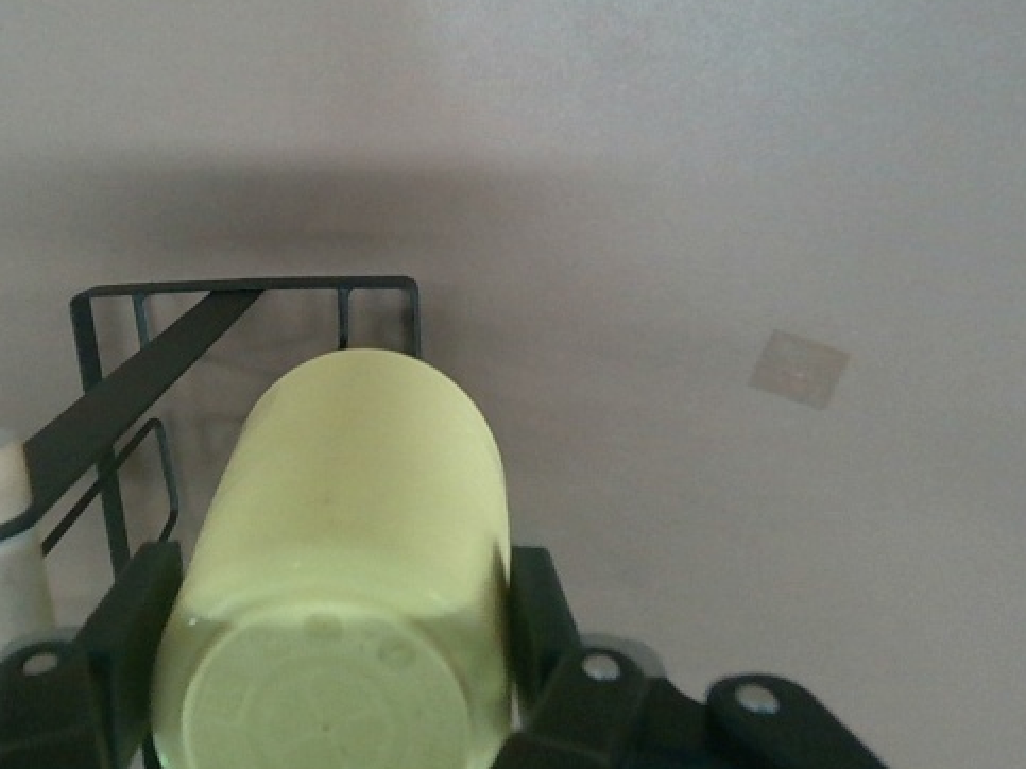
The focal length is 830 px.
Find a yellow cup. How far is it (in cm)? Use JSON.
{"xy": [336, 655], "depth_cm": 12.0}
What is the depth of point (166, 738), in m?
0.124
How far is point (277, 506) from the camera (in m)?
0.138
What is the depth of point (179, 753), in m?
0.123
